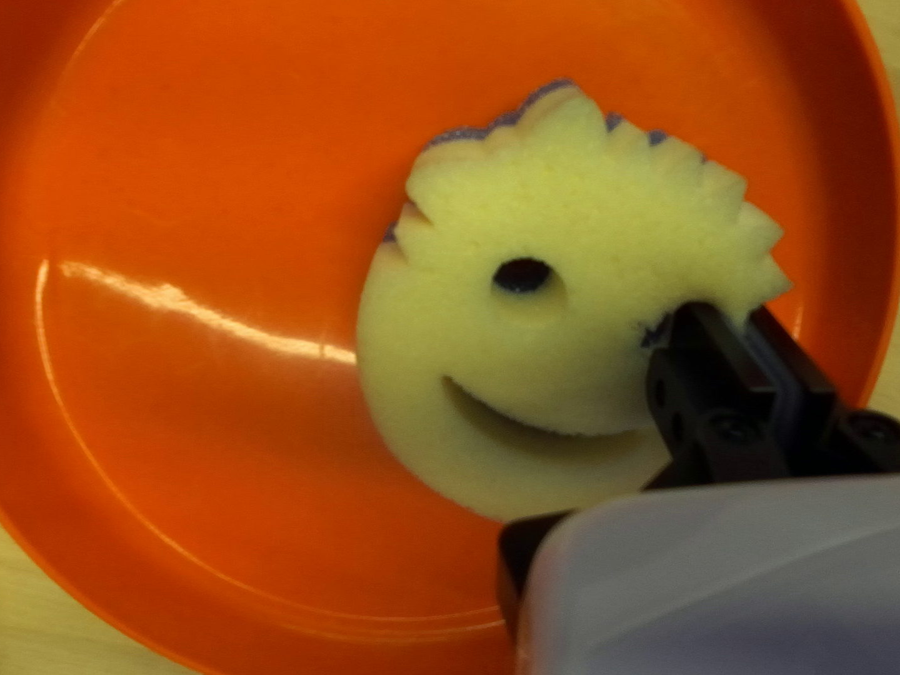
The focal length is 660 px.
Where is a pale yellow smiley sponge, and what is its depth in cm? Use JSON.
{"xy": [573, 228], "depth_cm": 14.0}
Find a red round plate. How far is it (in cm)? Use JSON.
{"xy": [169, 144], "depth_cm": 16.9}
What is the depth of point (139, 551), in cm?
20.1
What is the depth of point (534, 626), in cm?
7.1
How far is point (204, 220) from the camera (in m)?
0.177
